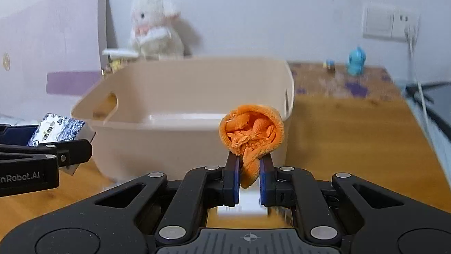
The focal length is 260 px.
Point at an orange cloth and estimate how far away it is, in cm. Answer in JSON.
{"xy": [251, 135], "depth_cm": 12.6}
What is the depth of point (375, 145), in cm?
39.0
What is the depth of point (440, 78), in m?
0.643
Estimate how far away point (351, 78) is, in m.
0.606
